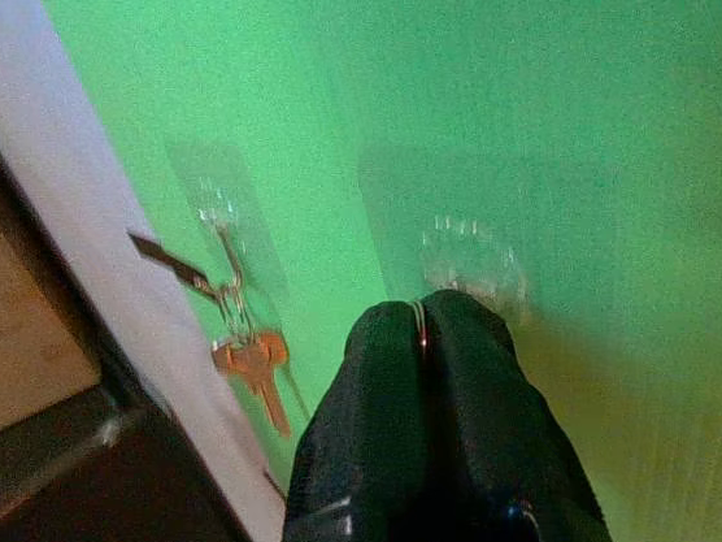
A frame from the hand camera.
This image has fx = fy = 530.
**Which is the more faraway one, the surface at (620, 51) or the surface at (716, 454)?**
the surface at (716, 454)

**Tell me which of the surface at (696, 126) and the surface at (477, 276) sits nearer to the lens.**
the surface at (696, 126)

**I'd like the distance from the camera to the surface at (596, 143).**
7.0 cm

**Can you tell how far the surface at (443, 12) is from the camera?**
7.5 cm

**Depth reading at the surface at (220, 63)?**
12.0 cm

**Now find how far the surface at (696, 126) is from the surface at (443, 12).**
3.7 cm

